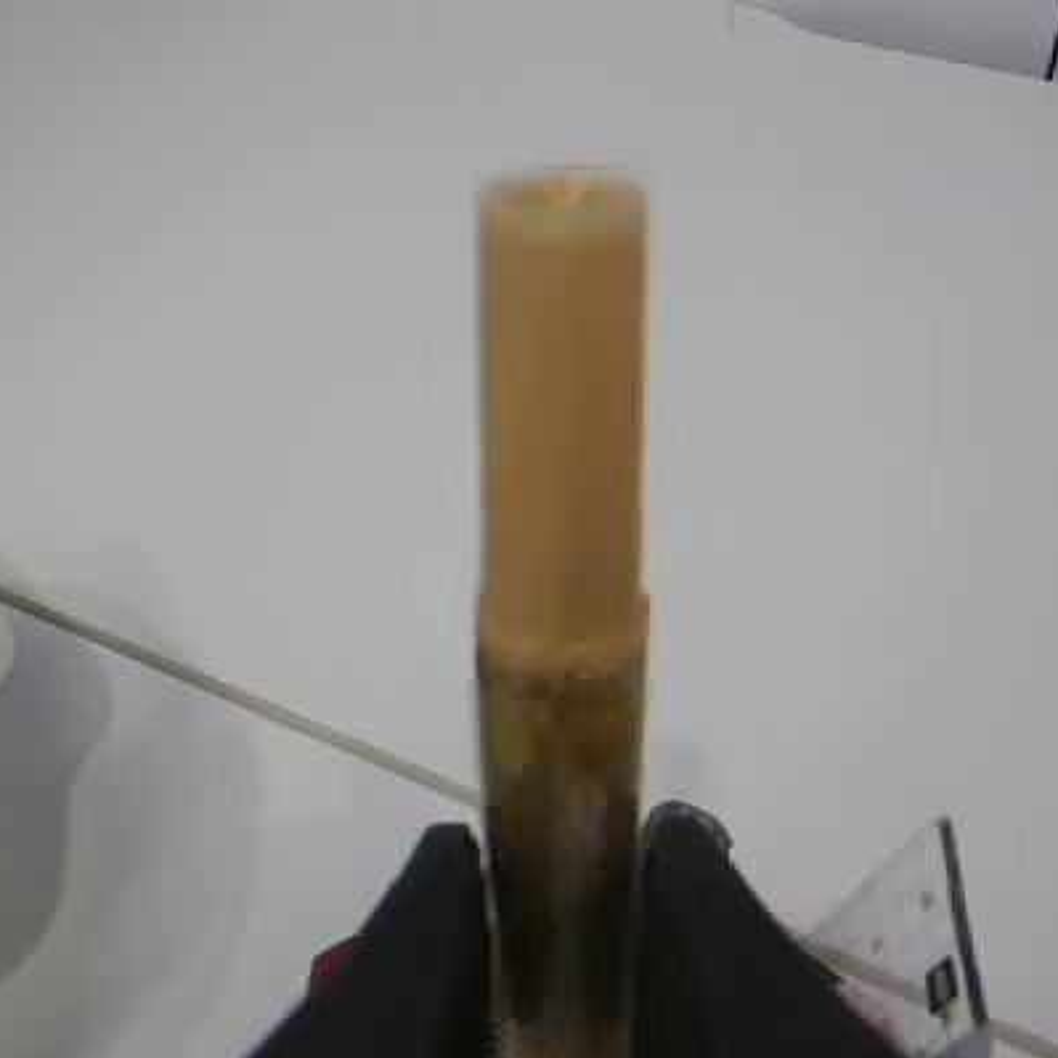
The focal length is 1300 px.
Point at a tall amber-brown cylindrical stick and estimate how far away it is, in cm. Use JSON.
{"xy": [563, 399], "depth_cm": 9.2}
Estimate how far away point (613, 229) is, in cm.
8.8
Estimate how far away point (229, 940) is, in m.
0.303
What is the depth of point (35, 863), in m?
0.319
